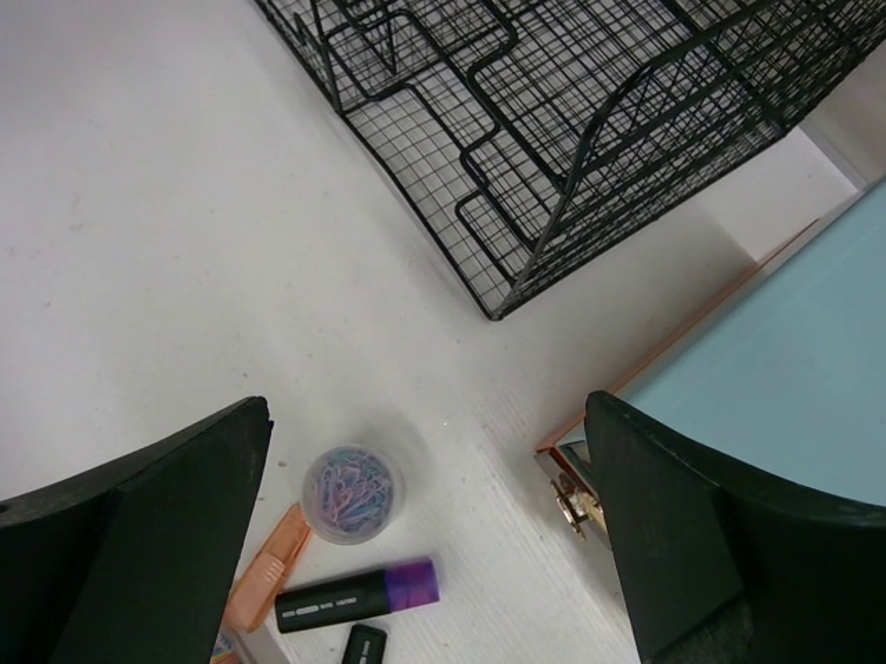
how long the purple marker is? -> 4.1 inches.
To pick up the purple marker, how wide is it across? -> 1.0 inches.
